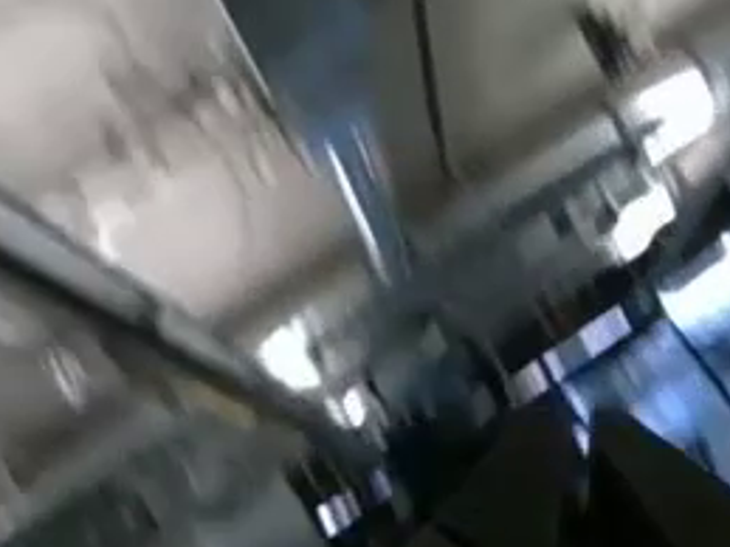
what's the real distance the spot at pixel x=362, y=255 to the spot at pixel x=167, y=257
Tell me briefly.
About 0.67m.

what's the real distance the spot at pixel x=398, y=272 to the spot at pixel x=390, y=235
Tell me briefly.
About 0.30m.

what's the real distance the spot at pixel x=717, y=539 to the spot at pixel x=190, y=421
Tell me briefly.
About 3.11m.

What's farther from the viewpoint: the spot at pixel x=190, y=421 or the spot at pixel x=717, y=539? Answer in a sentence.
I'd go with the spot at pixel x=190, y=421.

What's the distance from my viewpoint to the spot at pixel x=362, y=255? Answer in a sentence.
I'd estimate 3.04m.

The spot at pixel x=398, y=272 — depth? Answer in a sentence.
I'd estimate 3.08m.

